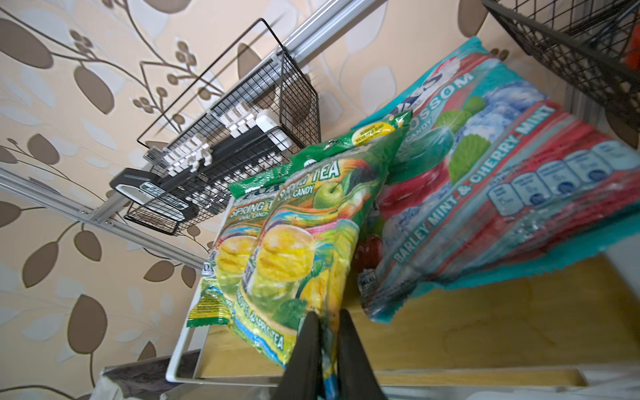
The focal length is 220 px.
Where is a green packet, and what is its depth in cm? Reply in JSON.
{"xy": [358, 136], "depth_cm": 16.5}
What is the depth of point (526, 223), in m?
0.09
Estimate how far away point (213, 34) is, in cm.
34.7
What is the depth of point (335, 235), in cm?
10.2
